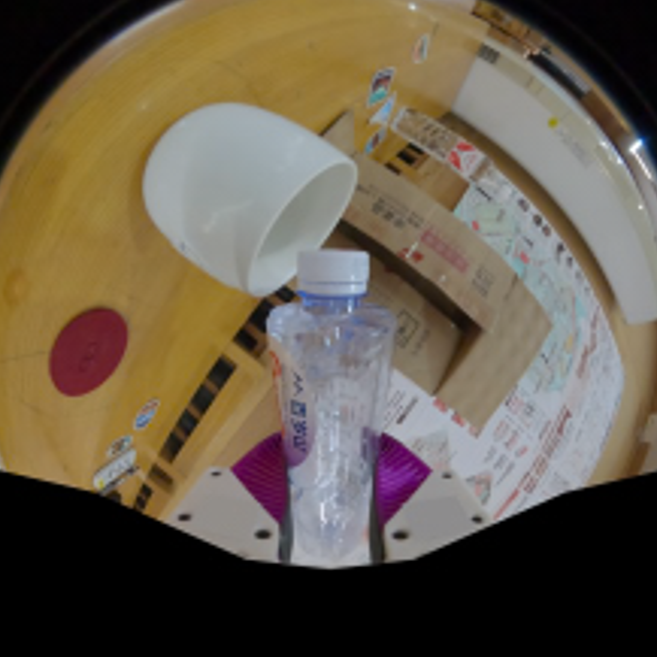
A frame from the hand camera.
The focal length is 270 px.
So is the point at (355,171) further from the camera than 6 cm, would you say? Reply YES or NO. YES
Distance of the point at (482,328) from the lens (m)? 0.323 m
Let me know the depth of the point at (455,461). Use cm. 49.4 cm
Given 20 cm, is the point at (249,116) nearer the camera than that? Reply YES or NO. YES
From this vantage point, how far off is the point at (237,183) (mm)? 84 mm
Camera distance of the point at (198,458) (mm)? 475 mm
